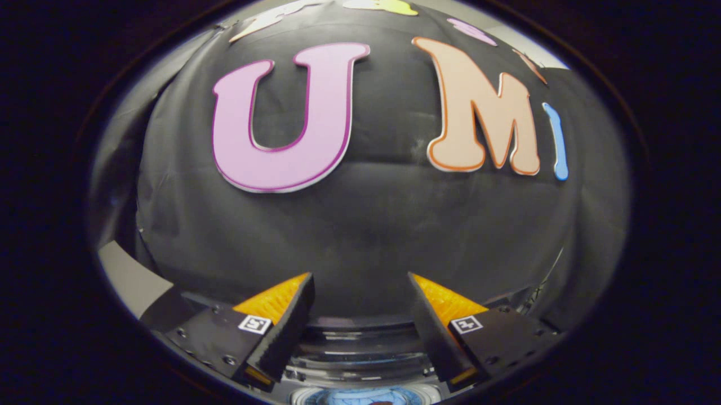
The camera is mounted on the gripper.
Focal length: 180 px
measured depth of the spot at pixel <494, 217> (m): 0.287
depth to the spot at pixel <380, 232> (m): 0.281
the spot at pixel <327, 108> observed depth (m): 0.225
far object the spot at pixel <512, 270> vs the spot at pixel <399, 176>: spot at pixel <512, 270>
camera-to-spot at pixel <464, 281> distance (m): 0.319
